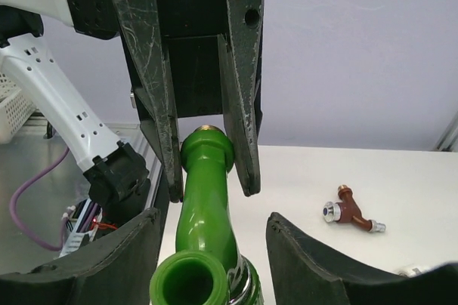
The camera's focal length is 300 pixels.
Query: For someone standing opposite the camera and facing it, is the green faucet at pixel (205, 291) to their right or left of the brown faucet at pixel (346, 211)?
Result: Right.
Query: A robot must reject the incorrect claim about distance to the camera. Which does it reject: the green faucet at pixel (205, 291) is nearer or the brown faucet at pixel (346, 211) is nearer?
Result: The brown faucet is nearer.
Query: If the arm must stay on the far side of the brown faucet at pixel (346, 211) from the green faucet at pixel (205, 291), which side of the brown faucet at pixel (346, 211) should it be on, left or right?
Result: Right.
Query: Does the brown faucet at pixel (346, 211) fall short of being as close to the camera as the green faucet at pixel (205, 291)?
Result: Yes.
